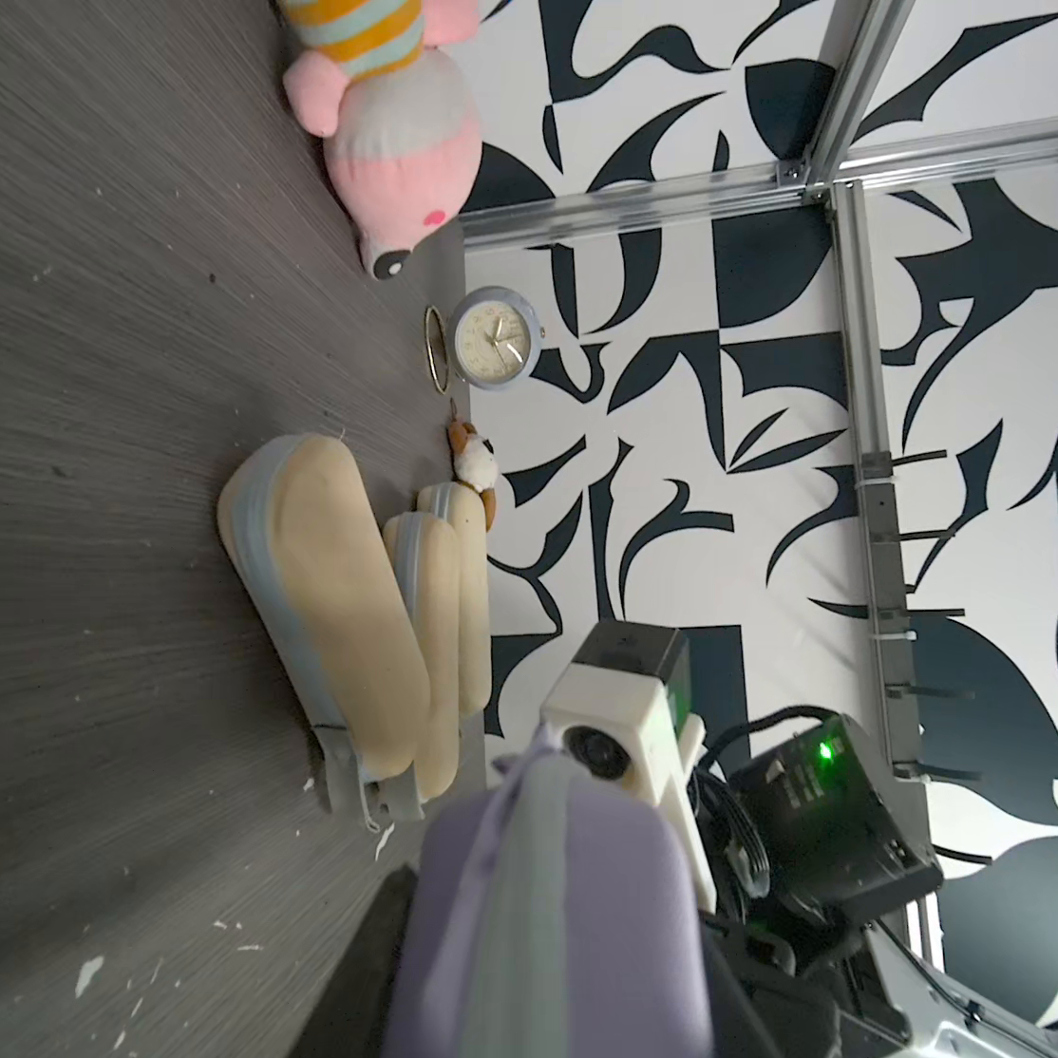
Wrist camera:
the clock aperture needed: 8.5 centimeters.
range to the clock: 58.7 centimeters.
